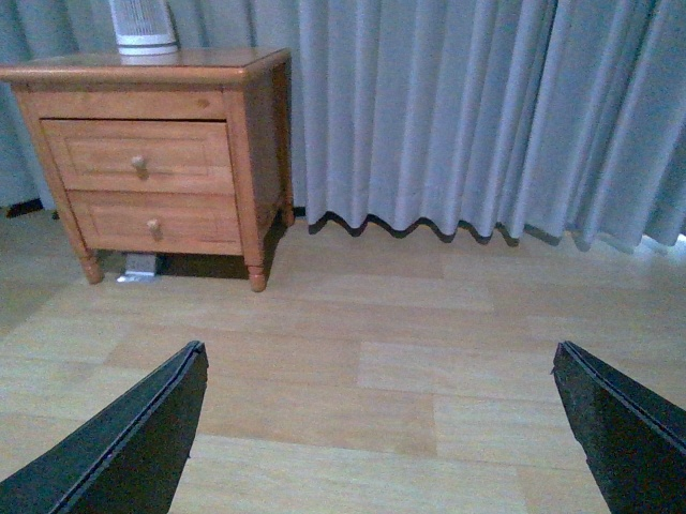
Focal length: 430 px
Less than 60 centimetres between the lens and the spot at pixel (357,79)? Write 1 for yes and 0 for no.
0
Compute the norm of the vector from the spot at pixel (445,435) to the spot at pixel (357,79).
That's roughly 810 millimetres.
